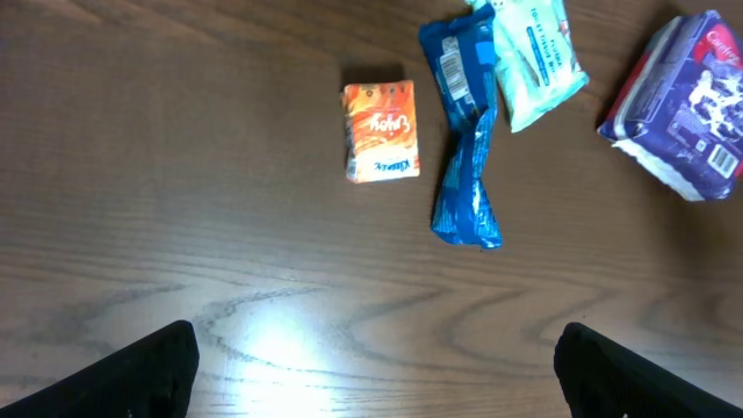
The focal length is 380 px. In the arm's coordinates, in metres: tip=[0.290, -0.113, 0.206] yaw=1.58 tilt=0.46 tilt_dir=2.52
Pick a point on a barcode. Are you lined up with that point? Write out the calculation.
Barcode: pixel (453, 67)
Spot straight below the gripper: (297, 227)
Offset right in the image ≈ 0.117 m
Offset up in the image ≈ 0.125 m
Image right, in the arm's axes = (cos(yaw), sin(yaw)) = (cos(1.58), sin(1.58)) = (-0.009, 1.000)
Image up, in the arm's axes = (-sin(yaw), cos(yaw)) = (-1.000, -0.009)
Move = offset right * image right + offset up * image up = 0.117 * (-0.009, 1.000) + 0.125 * (-1.000, -0.009) = (-0.126, 0.116) m
Target = tip + move = (0.290, -0.113) + (-0.126, 0.116) = (0.164, 0.003) m
Distance to move = sqrt((-0.126)^2 + 0.116^2) = 0.171 m
Lined up (within 0.02 m)? 0.171 >= 0.02, so no
